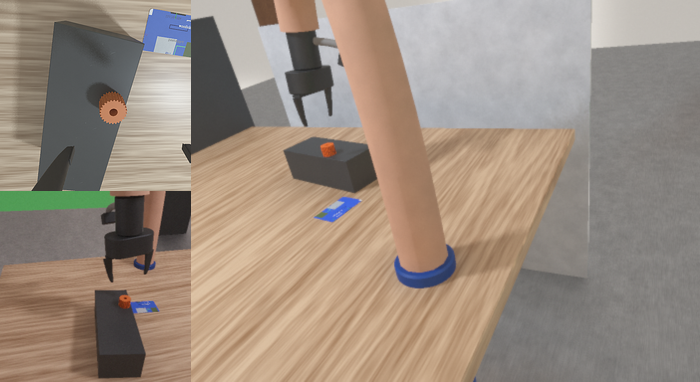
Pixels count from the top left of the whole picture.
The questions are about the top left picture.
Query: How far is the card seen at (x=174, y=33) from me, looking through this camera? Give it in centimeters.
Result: 23.6 centimeters.
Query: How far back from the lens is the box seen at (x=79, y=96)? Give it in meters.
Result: 0.193 meters.
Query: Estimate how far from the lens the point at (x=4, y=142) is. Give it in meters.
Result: 0.308 meters.
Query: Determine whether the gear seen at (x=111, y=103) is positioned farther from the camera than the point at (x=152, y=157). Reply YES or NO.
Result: NO.
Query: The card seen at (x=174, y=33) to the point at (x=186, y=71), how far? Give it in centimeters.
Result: 6.2 centimeters.
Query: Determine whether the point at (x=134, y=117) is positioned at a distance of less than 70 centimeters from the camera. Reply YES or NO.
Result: YES.
